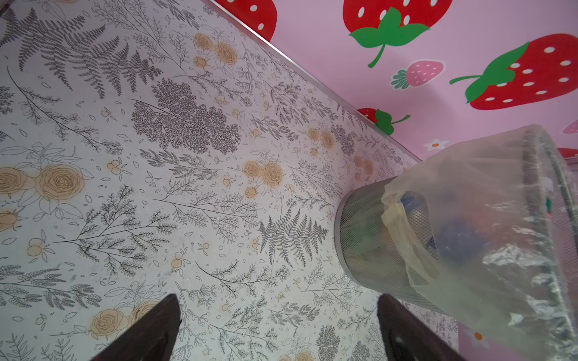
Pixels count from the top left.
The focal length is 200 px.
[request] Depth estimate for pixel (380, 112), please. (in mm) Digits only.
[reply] 546
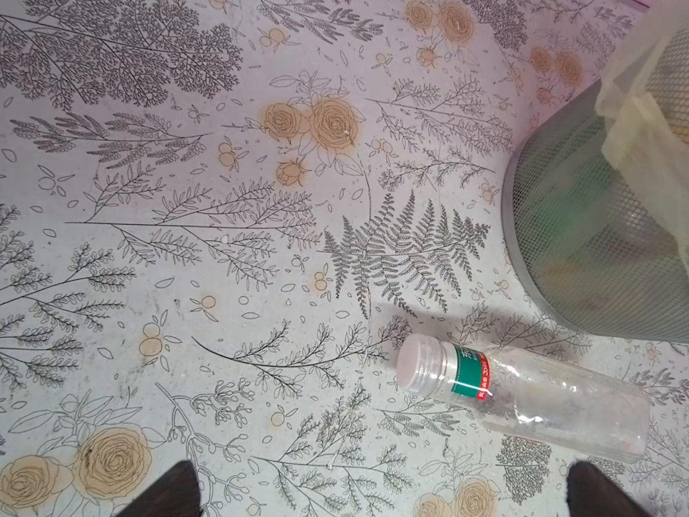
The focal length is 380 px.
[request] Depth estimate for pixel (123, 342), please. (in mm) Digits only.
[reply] 255
